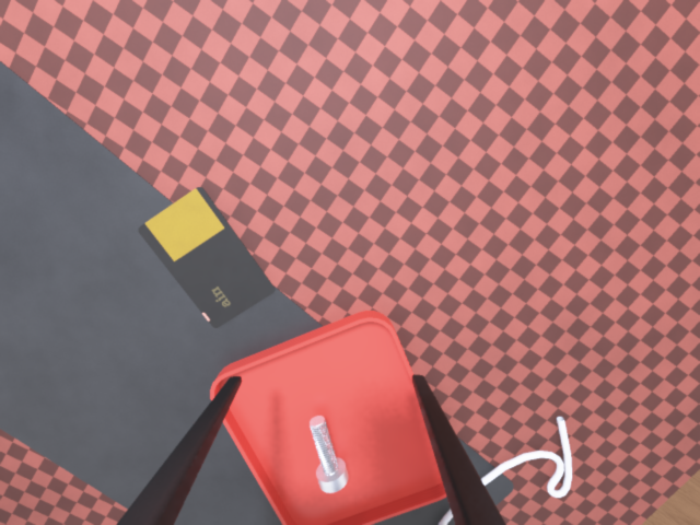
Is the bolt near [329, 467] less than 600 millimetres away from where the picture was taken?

yes

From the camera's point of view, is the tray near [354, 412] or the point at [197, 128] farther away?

tray near [354, 412]

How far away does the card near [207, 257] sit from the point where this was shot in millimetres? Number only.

239

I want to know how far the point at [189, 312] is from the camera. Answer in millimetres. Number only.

249

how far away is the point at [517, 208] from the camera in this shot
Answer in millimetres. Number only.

237

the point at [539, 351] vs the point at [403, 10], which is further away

point at [539, 351]

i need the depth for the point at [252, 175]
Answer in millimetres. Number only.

229

